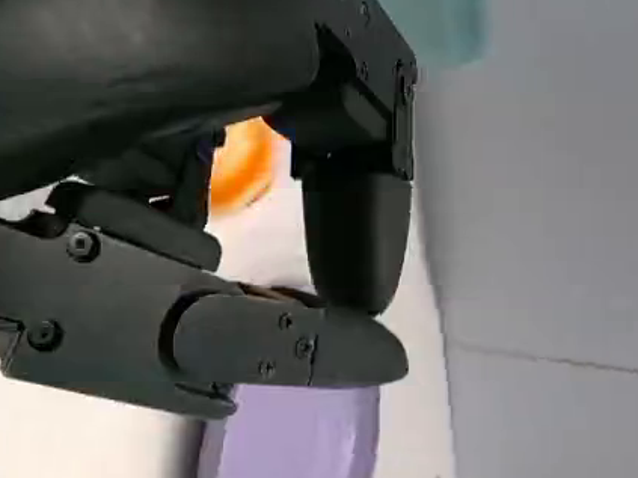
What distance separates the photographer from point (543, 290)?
0.554m

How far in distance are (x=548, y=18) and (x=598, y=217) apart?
17.2cm

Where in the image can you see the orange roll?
(242, 166)

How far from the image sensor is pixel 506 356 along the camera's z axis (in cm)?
59.7

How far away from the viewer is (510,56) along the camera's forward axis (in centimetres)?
49.2

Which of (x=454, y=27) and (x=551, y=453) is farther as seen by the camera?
(x=551, y=453)

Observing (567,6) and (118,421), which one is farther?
(567,6)

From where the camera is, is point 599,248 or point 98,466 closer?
point 98,466

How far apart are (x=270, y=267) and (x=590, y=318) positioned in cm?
35.0

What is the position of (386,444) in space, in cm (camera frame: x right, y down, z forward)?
(5.7, 17.3, 49.7)

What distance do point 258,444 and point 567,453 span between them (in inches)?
16.39

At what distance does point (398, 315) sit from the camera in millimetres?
510

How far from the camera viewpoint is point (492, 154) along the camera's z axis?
0.530m

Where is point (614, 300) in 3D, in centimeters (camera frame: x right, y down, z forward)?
(26.4, 5.6, 52.5)

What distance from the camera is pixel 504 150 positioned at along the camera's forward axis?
20.61 inches

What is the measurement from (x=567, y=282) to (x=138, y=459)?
42.1 cm

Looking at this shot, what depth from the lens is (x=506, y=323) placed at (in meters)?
0.584

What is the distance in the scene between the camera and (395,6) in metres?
0.330
